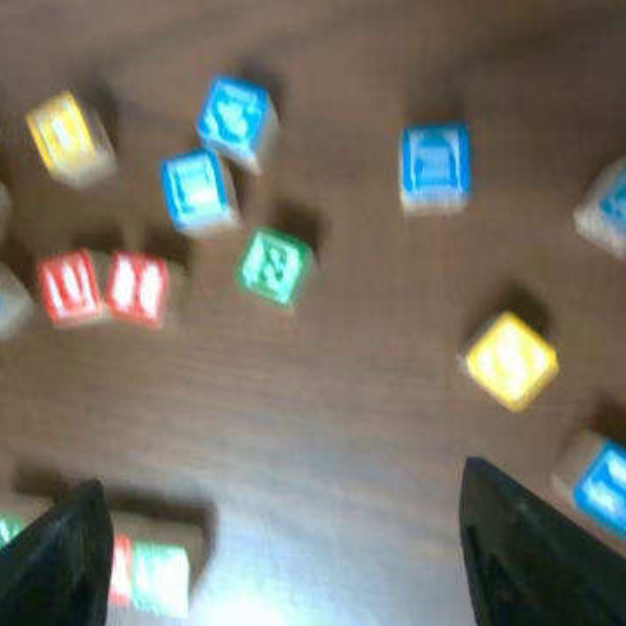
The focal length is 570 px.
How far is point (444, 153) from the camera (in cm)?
26.3
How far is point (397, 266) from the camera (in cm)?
29.5
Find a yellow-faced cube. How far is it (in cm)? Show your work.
Pixel: (510, 357)
Endpoints: (481, 335), (541, 387)
Span in the image = √((541 - 481)² + (387 - 335)²) = 79 px
Actual span ≈ 3.5 cm
Depth = focal length · actual span / span in the image = 570 · 3.5 / 79 = 25.3 cm
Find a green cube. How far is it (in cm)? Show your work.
Pixel: (275, 268)
Endpoints: (245, 253), (306, 279)
Span in the image = √((306 - 245)² + (279 - 253)²) = 66 px
Actual span ≈ 3.3 cm
Depth = focal length · actual span / span in the image = 570 · 3.3 / 66 = 28.5 cm
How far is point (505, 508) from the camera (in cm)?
7.7
